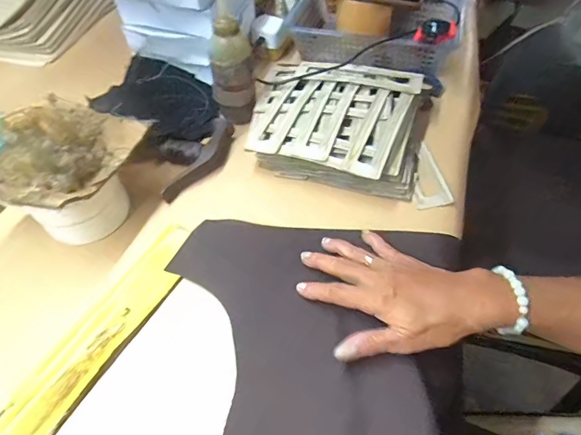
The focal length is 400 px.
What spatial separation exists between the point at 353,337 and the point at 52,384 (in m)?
0.245

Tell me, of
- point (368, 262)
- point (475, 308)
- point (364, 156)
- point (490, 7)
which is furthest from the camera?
point (490, 7)

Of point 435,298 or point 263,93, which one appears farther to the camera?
point 263,93

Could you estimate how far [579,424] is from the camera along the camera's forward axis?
18.79 inches

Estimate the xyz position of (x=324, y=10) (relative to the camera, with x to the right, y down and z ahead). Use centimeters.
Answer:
(5.8, -34.5, 66.6)

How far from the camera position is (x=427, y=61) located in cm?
54.2

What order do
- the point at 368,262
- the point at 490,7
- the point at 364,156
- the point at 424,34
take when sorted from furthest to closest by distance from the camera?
the point at 490,7 → the point at 424,34 → the point at 364,156 → the point at 368,262

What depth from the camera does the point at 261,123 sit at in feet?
1.539

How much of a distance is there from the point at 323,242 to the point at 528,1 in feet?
4.769

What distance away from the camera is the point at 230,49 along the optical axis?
0.449 meters

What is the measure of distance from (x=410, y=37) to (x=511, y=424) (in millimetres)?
505

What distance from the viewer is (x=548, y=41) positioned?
0.716m

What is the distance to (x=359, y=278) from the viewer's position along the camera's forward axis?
348mm

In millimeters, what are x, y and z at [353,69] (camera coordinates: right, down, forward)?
(80, -187, 505)

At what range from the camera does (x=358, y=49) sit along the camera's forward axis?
1.820 ft

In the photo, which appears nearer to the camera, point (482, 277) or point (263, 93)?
point (482, 277)

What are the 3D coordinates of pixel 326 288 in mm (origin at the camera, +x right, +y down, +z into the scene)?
(32, 62, 353)

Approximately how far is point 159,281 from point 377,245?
8.27 inches

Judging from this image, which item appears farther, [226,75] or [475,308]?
[226,75]

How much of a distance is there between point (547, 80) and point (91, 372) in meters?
0.856

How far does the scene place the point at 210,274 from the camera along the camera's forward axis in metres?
0.382

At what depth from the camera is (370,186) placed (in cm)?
43.5

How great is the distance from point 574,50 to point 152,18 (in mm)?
729
